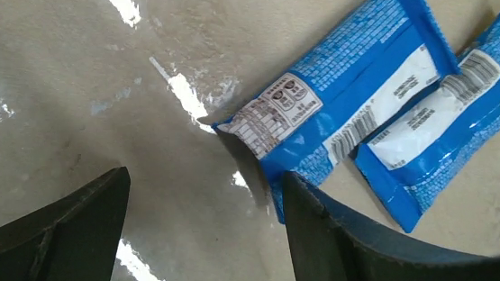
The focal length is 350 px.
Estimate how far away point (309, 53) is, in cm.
16.5
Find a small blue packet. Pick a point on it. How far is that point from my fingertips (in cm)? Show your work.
Where the fingertips would meet: at (204, 179), depth ~ 14.8 cm
Small blue packet: at (386, 52), depth ~ 16.6 cm
Ahead = object depth - fingertip depth = 16.6 - 14.8 = 1.8 cm
Right of the fingertips ~ 8.6 cm
Down from the fingertips ~ -5.7 cm
Distance = sqrt(ahead**2 + right**2 + down**2) = sqrt(1.8**2 + 8.6**2 + (-5.7)**2) = 10.5 cm
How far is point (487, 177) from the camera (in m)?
0.233
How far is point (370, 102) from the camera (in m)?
0.163
